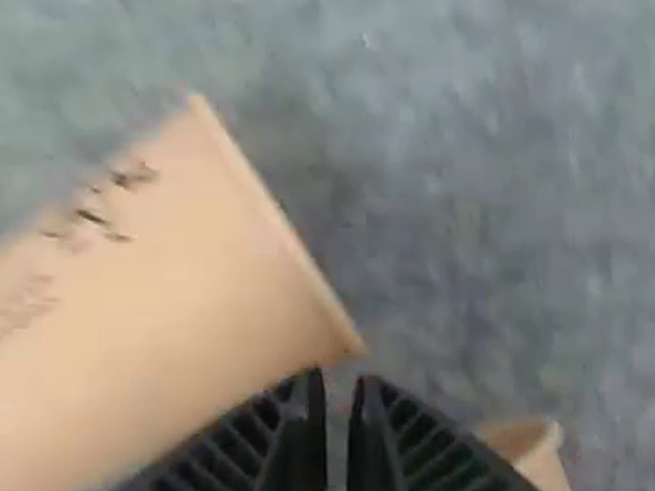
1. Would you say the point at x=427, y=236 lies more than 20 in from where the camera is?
no
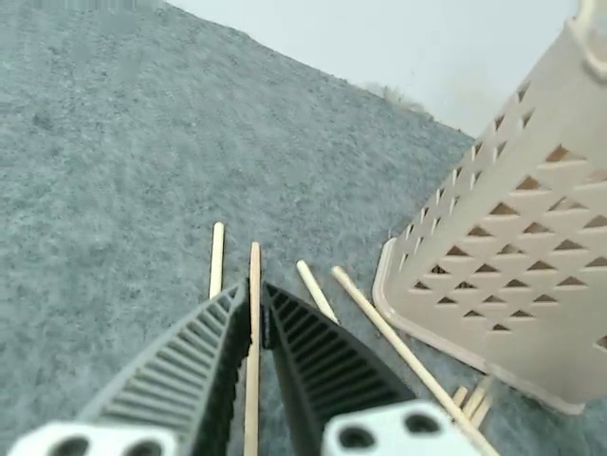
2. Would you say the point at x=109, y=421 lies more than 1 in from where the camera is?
yes
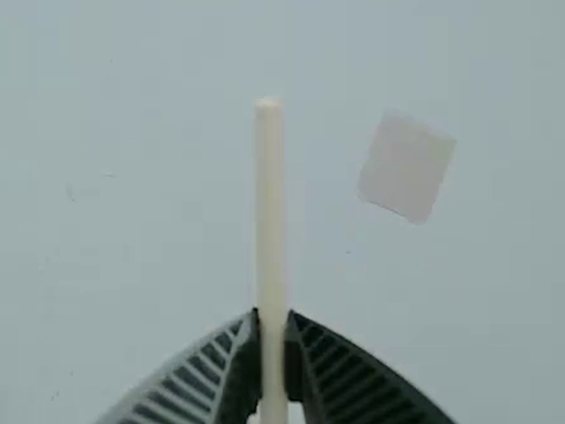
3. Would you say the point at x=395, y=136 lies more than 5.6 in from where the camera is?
yes
